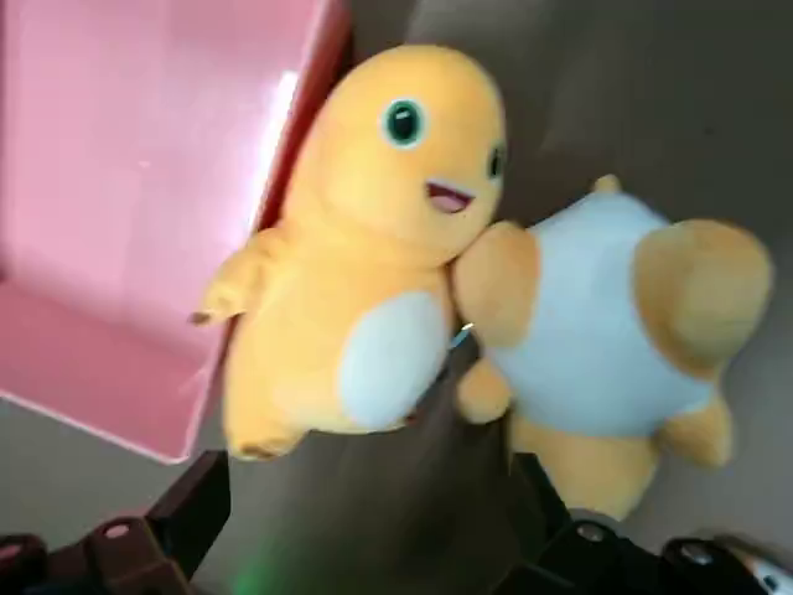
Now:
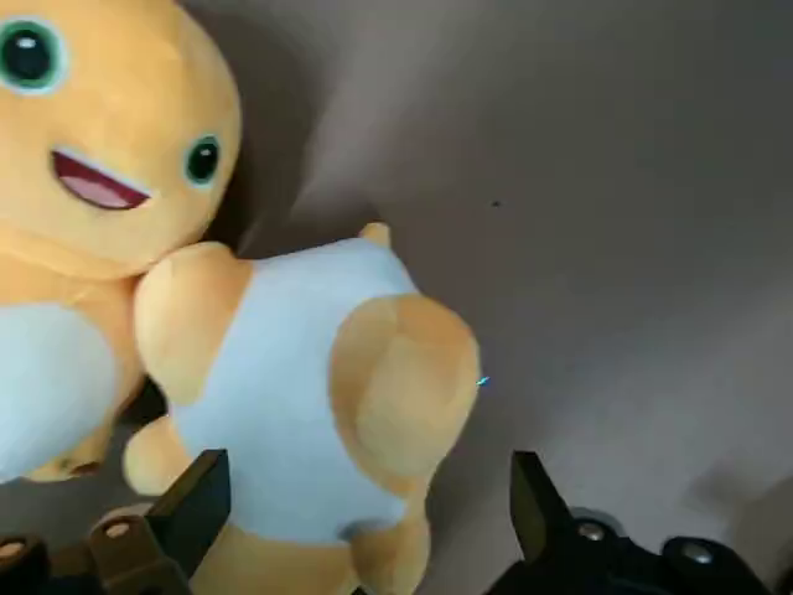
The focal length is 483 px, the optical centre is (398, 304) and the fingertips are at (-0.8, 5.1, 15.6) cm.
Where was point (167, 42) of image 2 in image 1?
[478, 85]
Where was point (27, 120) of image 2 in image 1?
[408, 166]
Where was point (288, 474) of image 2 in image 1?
[606, 381]
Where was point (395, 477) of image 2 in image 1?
[701, 370]
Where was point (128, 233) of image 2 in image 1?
[460, 228]
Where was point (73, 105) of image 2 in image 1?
[434, 147]
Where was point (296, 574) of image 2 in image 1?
[618, 462]
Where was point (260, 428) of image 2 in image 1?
[580, 349]
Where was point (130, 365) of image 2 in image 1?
[453, 326]
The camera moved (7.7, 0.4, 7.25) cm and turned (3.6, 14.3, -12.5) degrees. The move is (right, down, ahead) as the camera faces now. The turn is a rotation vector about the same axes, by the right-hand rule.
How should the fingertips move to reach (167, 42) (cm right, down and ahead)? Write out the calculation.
Match in image 1: (478, 85)
Lens distortion: small
Corrected for the turn = (478, 85) rotated by (-3.6, -14.3, 12.5) degrees = (397, 133)
Disparity in x = 397 - 167 = 230 px
Pixels from centre = 397 - 398 = -1 px
Depth = (focal length * move right - pixels from centre * move ahead) / disparity = (483 * 7.7 - (-1) * 7.25) / 230 = (3719.1 - (-7.25)) / 230 = 3726.35 / 230 = 16.2 cm
Right of the camera = (x - centre x) * depth / focal length = (167 - 398) * 16.2 / 483 = -7.7 cm
Down from the camera = (y - centre y) * depth / focal length = (42 - 304) * 16.2 / 483 = -8.8 cm
From the fingertips = (right, down, depth) - fingertips = (-7.7, -8.8, 16.2) - (-0.8, 5.1, 15.6) = (-6.9, -13.9, 0.6) cm
Is that point where the fingertips would close? no
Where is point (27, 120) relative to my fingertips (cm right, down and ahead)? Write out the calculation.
Match in image 1: (408, 166)
Lens distortion: small
Corrected for the turn = (408, 166) rotated by (-3.6, -14.3, 12.5) degrees = (314, 188)
Disparity in x = 314 - 27 = 287 px
Pixels from centre = 314 - 398 = -84 px
Depth = (focal length * move right - pixels from centre * move ahead) / disparity = (483 * 7.7 - (-84) * 7.25) / 287 = (3719.1 - (-609)) / 287 = 4328.1 / 287 = 15.1 cm
Right of the camera = (x - centre x) * depth / focal length = (27 - 398) * 15.1 / 483 = -11.6 cm
Down from the camera = (y - centre y) * depth / focal length = (120 - 304) * 15.1 / 483 = -5.8 cm
From the fingertips = (right, down, depth) - fingertips = (-11.6, -5.8, 15.1) - (-0.8, 5.1, 15.6) = (-10.8, -10.9, -0.5) cm
Is that point where the fingertips would close? no
